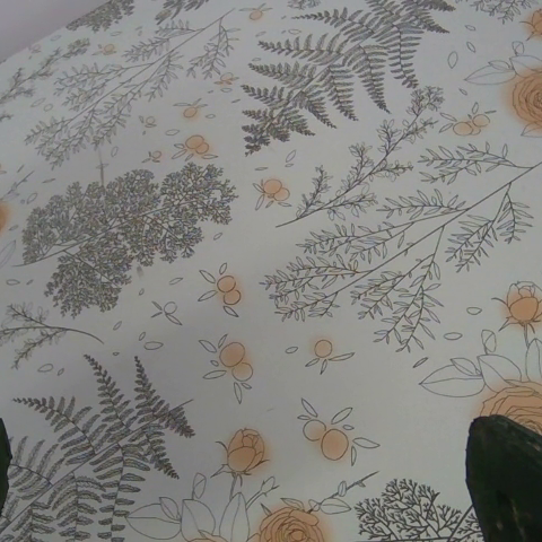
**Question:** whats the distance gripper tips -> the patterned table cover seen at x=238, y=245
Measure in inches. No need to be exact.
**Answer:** 7 inches

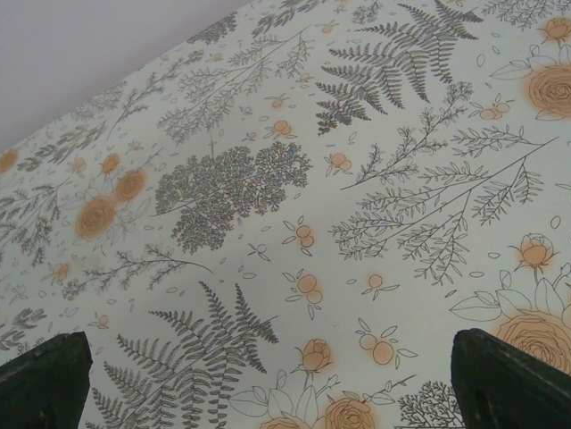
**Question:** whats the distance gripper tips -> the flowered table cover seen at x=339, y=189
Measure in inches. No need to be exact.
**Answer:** 8 inches

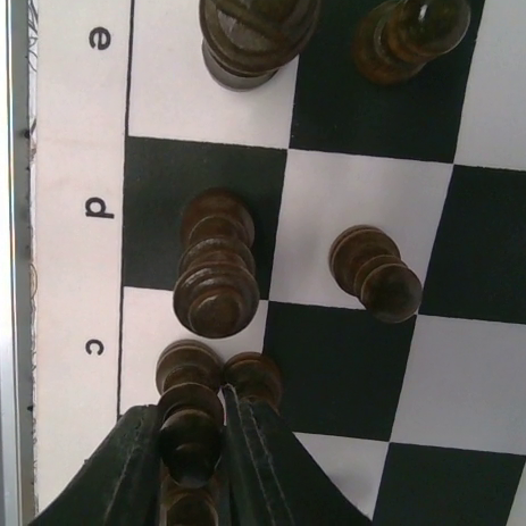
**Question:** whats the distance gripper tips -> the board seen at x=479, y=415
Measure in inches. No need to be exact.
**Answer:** 3 inches

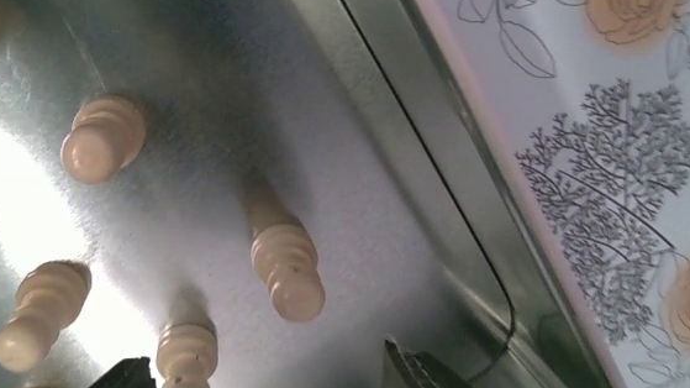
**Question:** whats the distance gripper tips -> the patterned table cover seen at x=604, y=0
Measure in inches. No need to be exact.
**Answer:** 5 inches

